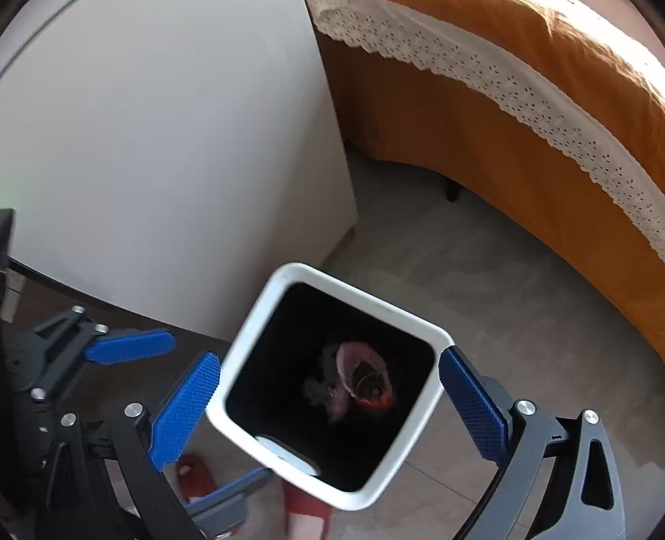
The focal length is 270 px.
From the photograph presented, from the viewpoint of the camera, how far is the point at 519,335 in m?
0.463

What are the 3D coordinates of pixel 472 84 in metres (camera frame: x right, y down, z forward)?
(0.167, -0.222, 0.237)

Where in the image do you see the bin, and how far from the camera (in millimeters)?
(241, 336), 270 millimeters

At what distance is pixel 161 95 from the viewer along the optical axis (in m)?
0.136

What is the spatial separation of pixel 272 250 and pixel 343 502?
1.055ft

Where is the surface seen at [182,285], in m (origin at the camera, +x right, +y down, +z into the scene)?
(-0.161, 0.016, 0.262)

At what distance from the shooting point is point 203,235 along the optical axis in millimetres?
253

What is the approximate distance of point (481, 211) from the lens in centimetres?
58.4

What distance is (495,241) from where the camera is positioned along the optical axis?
54.9 cm

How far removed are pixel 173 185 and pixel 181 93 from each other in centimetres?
7.9

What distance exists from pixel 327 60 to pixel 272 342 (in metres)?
0.426

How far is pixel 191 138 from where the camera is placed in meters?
0.181

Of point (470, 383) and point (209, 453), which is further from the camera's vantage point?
point (209, 453)

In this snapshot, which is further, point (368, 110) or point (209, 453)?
point (209, 453)

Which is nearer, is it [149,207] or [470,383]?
[470,383]

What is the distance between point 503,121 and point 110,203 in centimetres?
42.1

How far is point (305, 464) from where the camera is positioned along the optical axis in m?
0.234

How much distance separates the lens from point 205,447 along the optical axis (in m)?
0.491

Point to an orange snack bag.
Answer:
(365,381)
